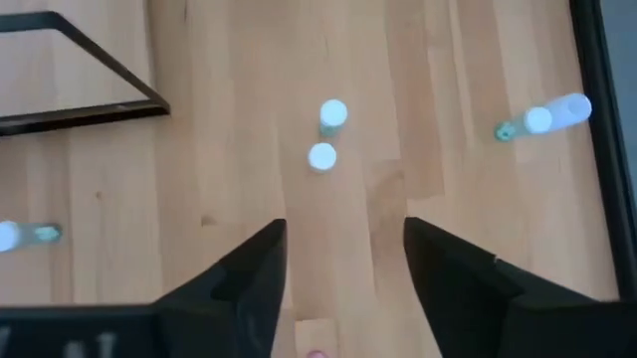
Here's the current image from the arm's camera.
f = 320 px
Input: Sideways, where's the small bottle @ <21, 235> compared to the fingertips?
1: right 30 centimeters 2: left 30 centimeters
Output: 2
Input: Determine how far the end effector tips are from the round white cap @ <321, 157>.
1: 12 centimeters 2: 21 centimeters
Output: 2
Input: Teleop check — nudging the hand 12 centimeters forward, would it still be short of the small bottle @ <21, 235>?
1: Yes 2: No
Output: 1
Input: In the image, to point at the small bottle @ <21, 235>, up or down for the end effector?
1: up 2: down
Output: 2
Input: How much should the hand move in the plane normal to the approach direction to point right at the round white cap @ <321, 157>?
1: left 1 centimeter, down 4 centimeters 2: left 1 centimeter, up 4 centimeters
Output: 1
